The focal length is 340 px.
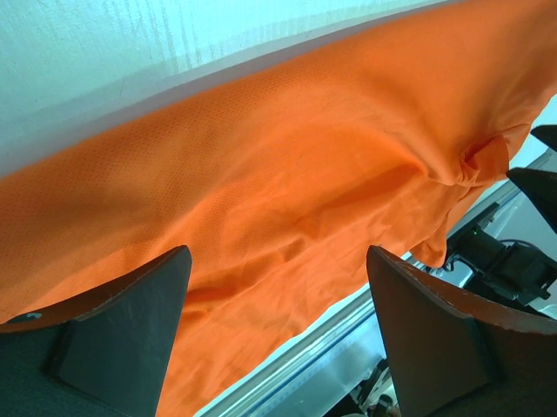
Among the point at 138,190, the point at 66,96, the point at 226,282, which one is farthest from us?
the point at 226,282

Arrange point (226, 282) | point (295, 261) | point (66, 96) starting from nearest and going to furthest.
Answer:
point (66, 96)
point (226, 282)
point (295, 261)

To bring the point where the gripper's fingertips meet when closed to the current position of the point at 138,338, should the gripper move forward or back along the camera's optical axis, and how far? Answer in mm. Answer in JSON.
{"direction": "back", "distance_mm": 48}

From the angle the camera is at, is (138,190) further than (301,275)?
No

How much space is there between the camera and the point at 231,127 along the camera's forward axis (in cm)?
14.6

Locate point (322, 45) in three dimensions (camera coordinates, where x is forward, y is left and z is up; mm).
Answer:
(166, -28, 70)

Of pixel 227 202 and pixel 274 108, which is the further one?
pixel 227 202

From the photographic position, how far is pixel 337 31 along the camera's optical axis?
167mm

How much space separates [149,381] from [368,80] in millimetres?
163

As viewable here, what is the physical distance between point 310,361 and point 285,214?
1.082ft

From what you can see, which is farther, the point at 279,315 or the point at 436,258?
the point at 436,258

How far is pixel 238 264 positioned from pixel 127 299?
0.120 m

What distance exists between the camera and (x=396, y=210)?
31.0cm

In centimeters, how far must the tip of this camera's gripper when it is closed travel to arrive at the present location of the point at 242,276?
7.8

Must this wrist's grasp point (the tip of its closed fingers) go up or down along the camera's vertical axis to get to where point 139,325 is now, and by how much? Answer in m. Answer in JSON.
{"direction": "down", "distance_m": 0.021}

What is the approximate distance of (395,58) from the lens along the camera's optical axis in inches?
7.29

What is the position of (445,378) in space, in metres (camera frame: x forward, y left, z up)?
(0.078, -0.043, -0.043)

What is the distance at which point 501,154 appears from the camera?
0.358m

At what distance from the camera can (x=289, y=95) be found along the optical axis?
0.151m

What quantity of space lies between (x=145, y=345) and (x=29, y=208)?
0.208ft

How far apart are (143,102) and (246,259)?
0.113 meters

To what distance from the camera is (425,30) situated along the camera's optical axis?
0.190m

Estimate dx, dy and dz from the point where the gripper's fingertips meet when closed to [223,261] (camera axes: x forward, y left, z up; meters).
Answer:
(0.053, 0.021, -0.022)

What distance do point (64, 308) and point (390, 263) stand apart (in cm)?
9.8

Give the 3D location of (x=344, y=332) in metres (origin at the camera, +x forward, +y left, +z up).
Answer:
(0.471, -0.113, -0.190)

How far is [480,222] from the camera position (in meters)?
0.575

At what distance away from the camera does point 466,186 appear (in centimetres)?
35.5
